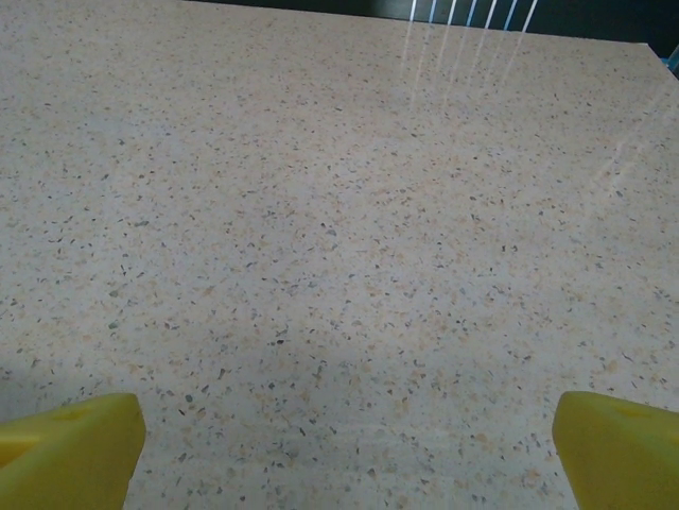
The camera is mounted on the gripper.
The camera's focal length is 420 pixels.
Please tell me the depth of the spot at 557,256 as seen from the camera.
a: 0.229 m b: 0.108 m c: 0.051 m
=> a
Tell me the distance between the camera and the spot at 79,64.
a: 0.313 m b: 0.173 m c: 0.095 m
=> a
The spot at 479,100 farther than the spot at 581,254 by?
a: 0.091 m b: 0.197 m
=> a
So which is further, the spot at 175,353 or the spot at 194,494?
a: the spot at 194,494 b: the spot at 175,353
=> b
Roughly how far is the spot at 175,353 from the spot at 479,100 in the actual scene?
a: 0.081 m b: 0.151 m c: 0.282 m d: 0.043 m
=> c
